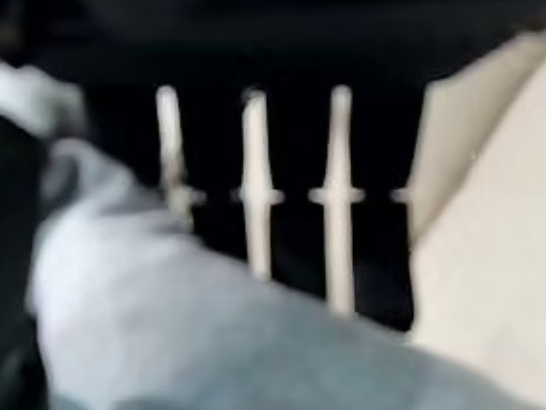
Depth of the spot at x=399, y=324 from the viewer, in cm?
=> 13.3
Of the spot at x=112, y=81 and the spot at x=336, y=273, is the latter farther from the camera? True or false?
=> True
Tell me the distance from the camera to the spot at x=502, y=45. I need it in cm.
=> 7.8
